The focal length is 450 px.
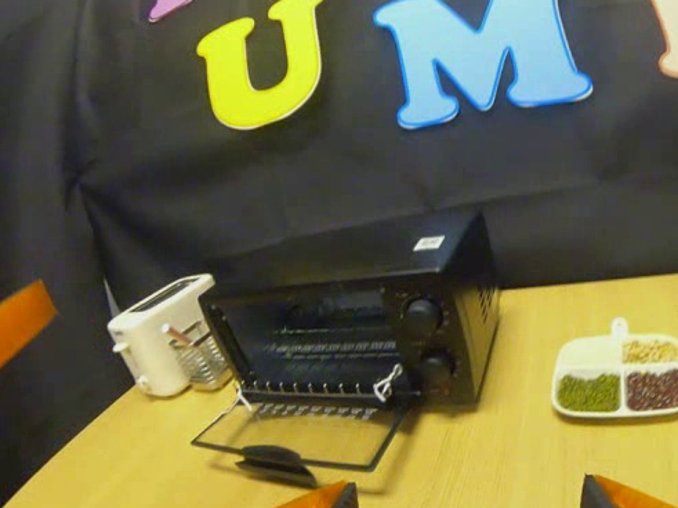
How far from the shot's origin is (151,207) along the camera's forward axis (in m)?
1.037

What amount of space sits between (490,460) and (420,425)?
10.4cm

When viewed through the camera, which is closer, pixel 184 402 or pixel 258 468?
pixel 258 468

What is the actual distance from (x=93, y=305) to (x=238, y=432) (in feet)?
3.046

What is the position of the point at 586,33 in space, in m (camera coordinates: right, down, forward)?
(0.335, -0.397, 0.519)

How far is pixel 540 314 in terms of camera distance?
1.983 feet

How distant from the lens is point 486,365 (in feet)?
1.708

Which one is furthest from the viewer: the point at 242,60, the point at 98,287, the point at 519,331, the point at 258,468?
the point at 98,287

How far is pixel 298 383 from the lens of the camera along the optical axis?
20.83 inches

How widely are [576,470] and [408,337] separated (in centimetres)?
22.4

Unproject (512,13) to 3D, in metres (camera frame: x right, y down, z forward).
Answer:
(0.231, -0.437, 0.559)

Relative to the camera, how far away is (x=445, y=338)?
1.405 feet

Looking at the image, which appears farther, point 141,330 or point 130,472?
point 141,330

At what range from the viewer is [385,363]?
534 millimetres

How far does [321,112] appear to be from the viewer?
759mm

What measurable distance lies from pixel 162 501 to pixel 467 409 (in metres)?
0.404

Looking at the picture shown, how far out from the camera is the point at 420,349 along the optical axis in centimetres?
44.3
